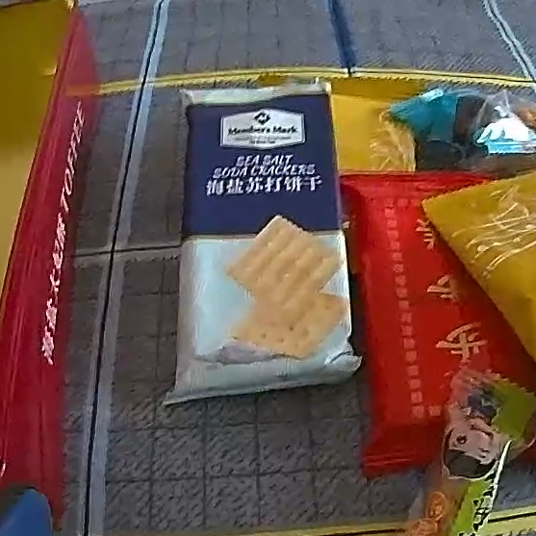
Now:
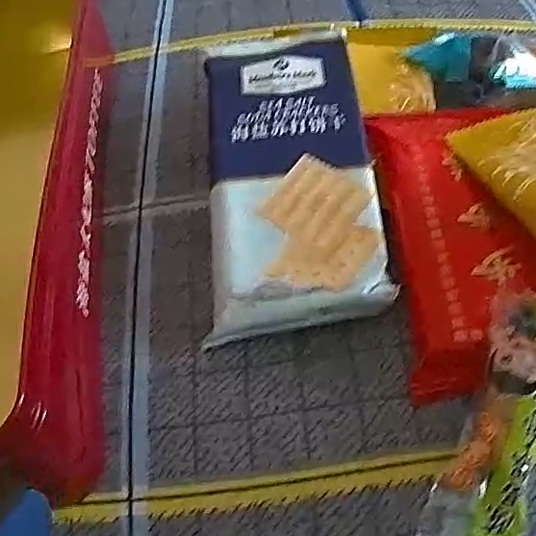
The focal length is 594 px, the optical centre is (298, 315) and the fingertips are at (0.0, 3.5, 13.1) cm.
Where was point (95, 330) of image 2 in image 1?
[60, 375]
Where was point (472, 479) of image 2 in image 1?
out of view
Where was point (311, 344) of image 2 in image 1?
[270, 408]
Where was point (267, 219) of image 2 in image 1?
[235, 280]
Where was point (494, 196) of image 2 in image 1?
[465, 269]
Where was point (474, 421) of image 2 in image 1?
[425, 498]
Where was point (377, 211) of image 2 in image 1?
[346, 278]
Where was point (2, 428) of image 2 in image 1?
out of view
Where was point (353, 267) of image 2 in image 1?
[317, 335]
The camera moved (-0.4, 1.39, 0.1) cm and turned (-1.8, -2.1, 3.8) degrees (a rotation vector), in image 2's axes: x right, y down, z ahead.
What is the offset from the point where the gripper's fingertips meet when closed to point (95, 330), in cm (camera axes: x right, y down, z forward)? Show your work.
Match in image 1: (60, 375)
Lens distortion: too large to triangulate
Depth by eye ≈ 17.9 cm
Right of the camera ≈ -6.4 cm
Down from the camera ≈ 0.5 cm
Offset = (right, down, depth) - fingertips = (-6.4, 0.5, 17.9) - (0.0, 3.5, 13.1) = (-6.4, -3.0, 4.8) cm
If I closed now, would that point be between the fingertips? no
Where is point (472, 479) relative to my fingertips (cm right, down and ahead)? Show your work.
Match in image 1: out of view, so can't triangulate
Depth by eye ≈ 14.7 cm
Right of the camera ≈ 4.5 cm
Down from the camera ≈ 4.3 cm
Offset = (right, down, depth) - fingertips = (4.5, 4.3, 14.7) - (0.0, 3.5, 13.1) = (4.5, 0.8, 1.6) cm
If I closed now, would that point be between the fingertips? maybe
